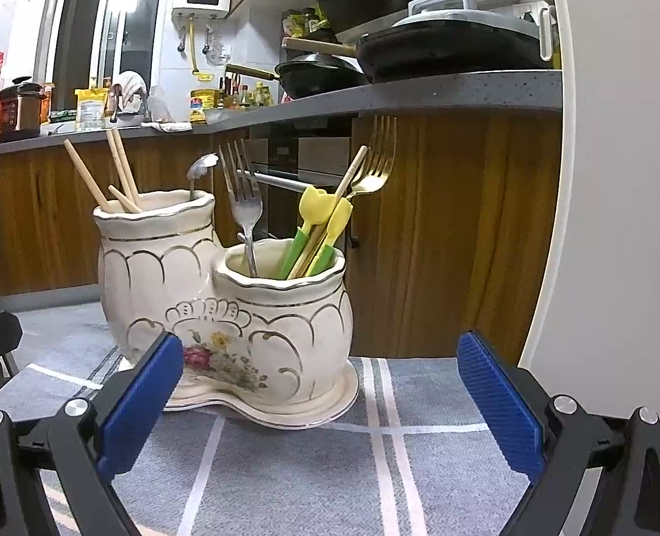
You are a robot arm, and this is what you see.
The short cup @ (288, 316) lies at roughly seven inches from the camera.
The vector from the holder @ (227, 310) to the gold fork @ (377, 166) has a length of six inches.
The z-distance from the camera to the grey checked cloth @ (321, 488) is seven inches.
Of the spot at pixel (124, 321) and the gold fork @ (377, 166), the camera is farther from the gold fork @ (377, 166).
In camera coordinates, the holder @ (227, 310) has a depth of seven inches.
